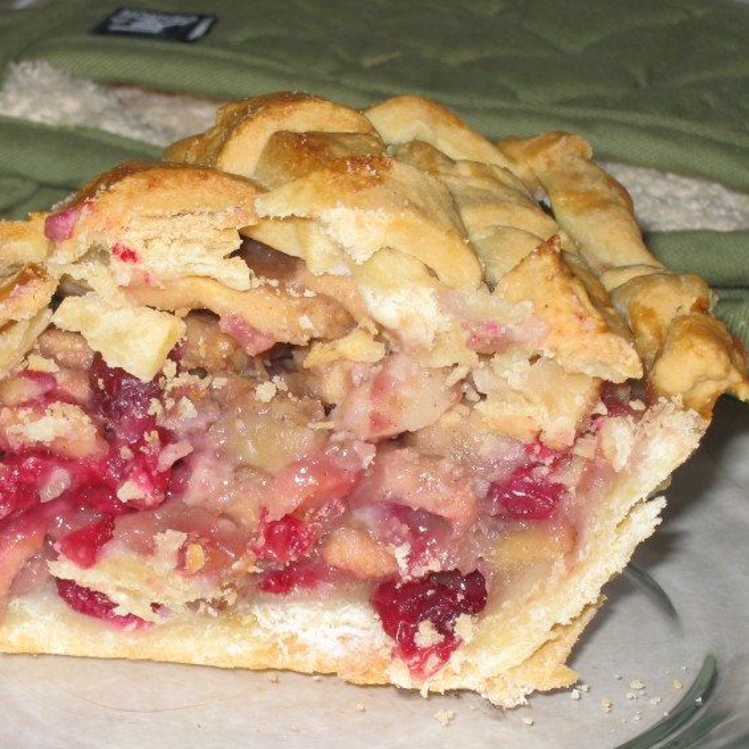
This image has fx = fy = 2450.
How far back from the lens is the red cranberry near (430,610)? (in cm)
approximately 33.3cm

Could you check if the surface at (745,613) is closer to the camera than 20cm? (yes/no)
no

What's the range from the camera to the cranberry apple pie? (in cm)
approximately 32.9cm

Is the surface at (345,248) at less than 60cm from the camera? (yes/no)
yes

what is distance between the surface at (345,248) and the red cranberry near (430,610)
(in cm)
approximately 5.1cm

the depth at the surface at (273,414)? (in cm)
approximately 32.9cm

